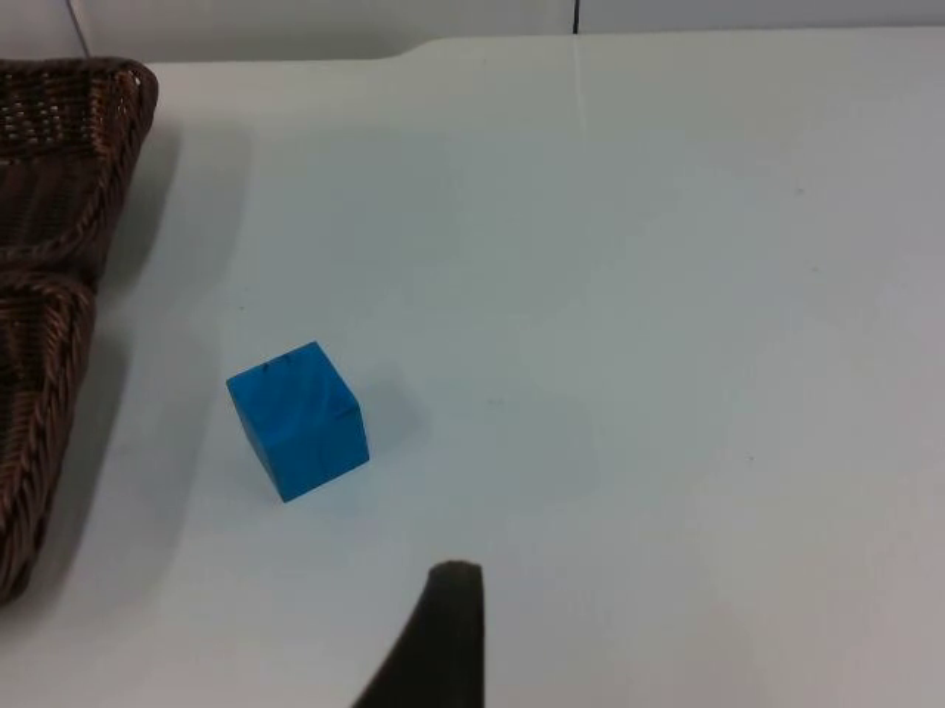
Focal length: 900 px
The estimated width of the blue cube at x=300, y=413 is 5.2 cm.
